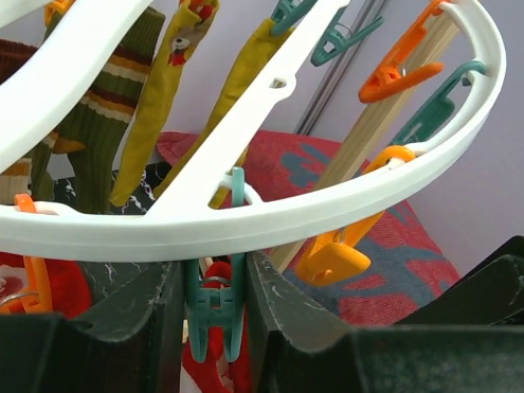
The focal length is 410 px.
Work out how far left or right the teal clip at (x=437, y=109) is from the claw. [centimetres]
Right: 9.0 centimetres

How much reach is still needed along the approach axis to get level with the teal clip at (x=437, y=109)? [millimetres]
58 millimetres

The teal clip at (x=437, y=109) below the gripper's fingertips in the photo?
No

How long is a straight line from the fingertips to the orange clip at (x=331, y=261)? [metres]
0.050 metres

